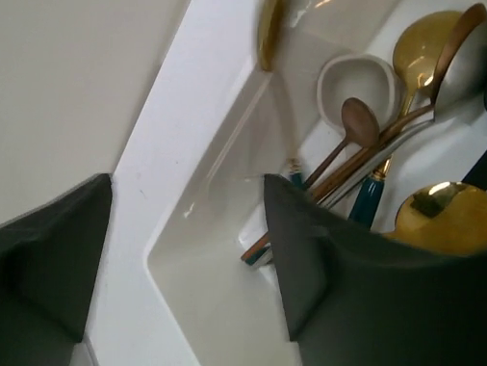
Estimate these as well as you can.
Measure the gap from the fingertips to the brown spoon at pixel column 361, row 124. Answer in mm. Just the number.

113

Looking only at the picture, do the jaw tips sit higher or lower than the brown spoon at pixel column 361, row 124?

lower

